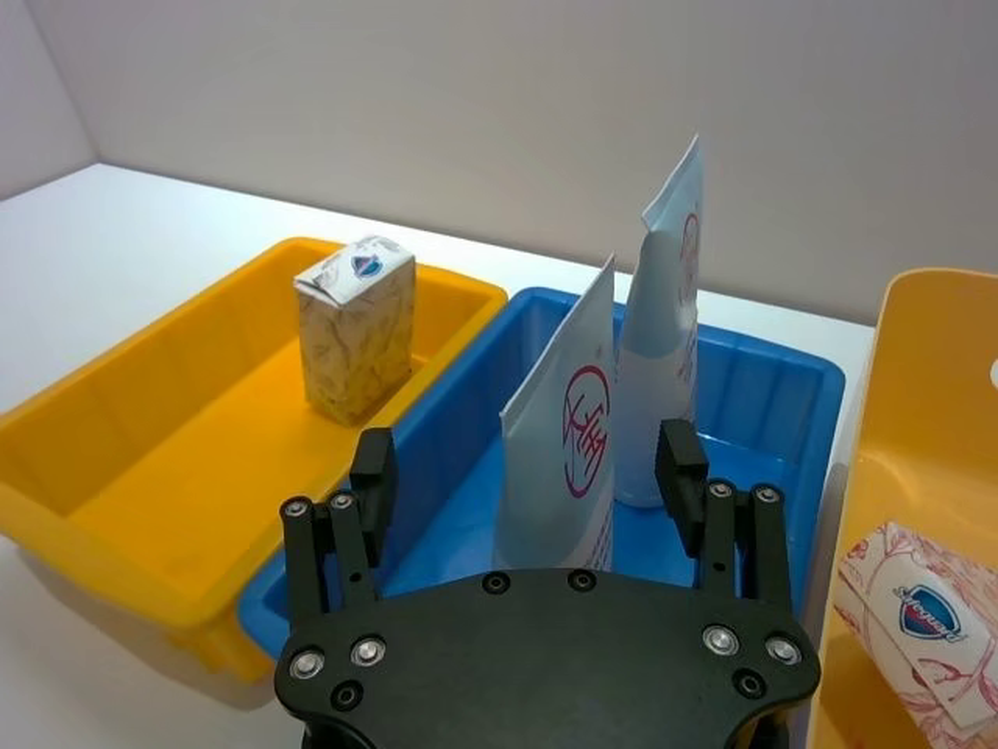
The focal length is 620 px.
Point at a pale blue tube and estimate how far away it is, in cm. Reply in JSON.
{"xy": [663, 312], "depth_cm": 22.3}
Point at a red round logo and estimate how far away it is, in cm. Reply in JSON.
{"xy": [569, 439], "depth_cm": 16.4}
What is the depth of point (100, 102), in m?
0.67
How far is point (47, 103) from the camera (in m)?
0.67
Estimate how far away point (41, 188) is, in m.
0.67
